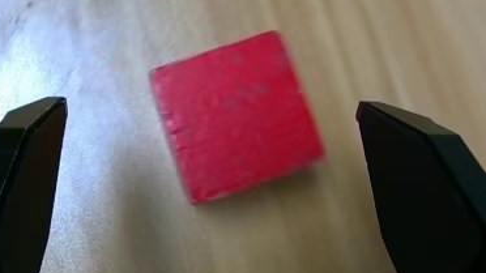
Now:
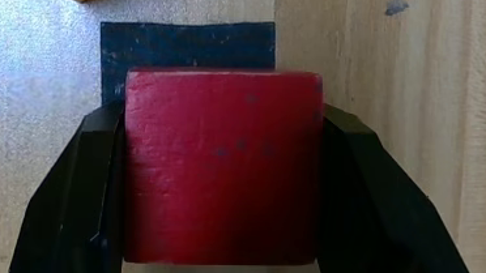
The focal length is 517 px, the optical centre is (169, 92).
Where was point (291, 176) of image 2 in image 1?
out of view
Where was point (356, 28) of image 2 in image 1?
out of view
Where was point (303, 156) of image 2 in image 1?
out of view
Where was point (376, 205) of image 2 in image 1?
on the gripper
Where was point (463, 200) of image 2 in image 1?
out of view
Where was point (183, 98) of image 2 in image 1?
out of view
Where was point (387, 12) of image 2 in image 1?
out of view
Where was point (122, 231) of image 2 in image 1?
on the gripper
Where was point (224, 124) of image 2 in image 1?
out of view
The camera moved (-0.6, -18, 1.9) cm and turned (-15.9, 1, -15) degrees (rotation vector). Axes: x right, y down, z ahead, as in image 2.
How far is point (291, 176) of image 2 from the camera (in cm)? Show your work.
In image 1: out of view, so can't triangulate
Estimated depth ≈ 11.0 cm
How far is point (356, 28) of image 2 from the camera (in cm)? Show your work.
In image 1: out of view, so can't triangulate
Estimated depth ≈ 14.7 cm
